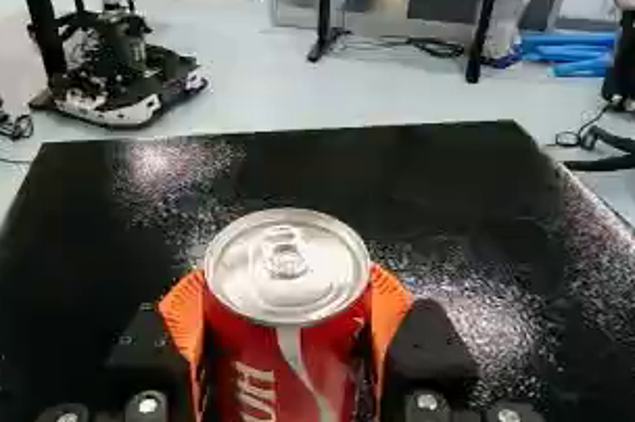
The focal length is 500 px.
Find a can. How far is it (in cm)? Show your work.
Pixel: (289, 379)
Edges: (214, 350), (356, 350)
Span in pixels = 356 − 214 = 142 px
Physical span ≈ 4.6 cm
Distance = focal length × physical span / span in pixels = 500 × 4.6 / 142 = 16.2 cm
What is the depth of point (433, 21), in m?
3.001
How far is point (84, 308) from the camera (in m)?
0.299
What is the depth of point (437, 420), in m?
0.122
